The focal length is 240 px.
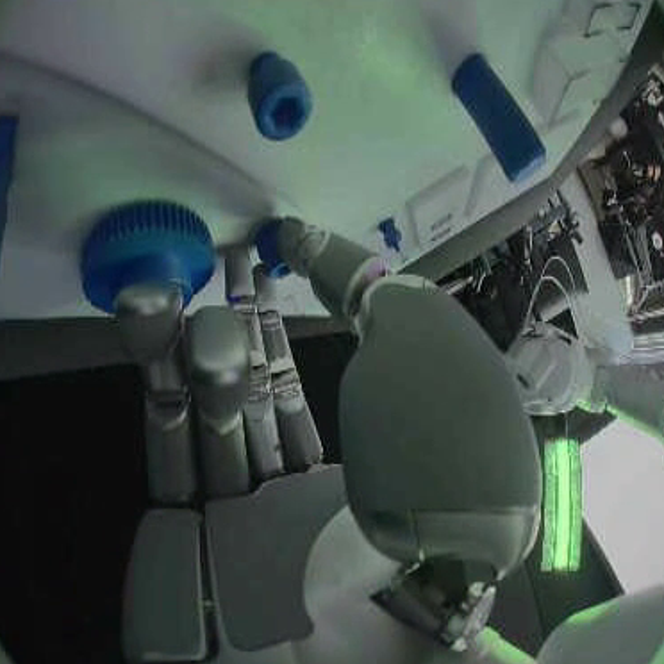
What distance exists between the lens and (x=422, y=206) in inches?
6.43

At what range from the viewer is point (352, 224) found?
0.526 feet

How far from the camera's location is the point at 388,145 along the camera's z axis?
0.096m

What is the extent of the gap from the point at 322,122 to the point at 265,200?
0.042 meters

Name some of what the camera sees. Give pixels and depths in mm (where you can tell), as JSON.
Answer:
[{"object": "small blue ring-shaped peg", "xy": [281, 95]}, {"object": "blue ridged knob", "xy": [147, 250], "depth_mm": 73}]

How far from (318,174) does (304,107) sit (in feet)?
0.189

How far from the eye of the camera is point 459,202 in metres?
0.189

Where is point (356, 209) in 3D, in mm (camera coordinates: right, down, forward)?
(15, -62, 145)

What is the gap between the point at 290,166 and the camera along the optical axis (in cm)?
8.9

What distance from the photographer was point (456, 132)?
10.1 cm

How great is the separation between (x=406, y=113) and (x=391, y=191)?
6.3 cm

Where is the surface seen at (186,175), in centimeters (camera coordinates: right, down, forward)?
(-5.1, -4.4, 6.9)

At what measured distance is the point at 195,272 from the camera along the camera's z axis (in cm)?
10.0

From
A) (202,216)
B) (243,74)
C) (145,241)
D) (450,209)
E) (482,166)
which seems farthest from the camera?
(450,209)

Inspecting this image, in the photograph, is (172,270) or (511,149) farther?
(172,270)

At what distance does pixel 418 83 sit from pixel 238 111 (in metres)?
0.061

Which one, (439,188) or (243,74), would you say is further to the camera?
(439,188)

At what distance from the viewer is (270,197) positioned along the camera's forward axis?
0.101m
